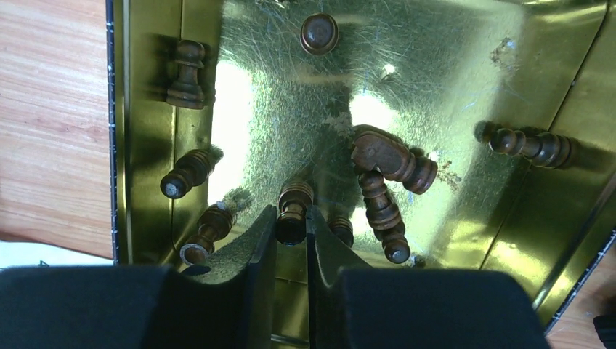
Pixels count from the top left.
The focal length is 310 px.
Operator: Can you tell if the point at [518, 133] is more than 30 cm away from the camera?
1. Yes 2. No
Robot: 2
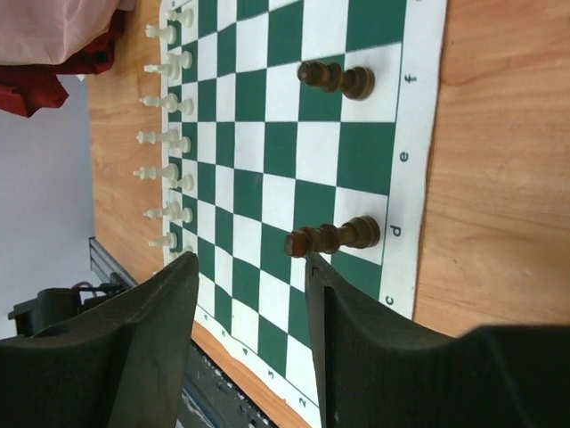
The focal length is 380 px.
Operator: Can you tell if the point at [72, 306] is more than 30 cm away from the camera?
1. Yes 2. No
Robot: 1
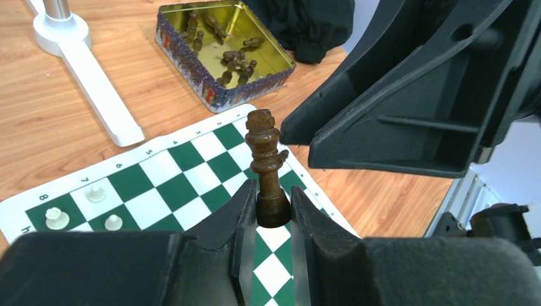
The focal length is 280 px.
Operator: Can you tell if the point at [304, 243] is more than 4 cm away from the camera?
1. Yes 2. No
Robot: 1
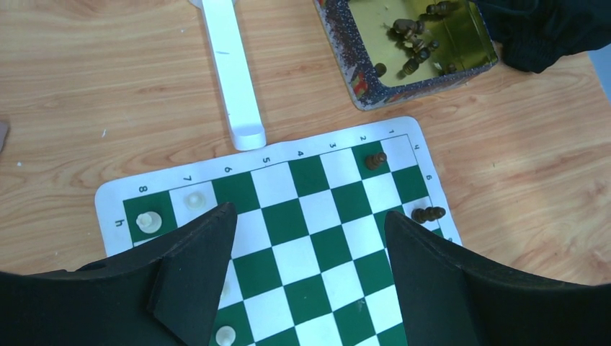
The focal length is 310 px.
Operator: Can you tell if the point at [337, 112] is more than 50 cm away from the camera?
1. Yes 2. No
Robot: 2
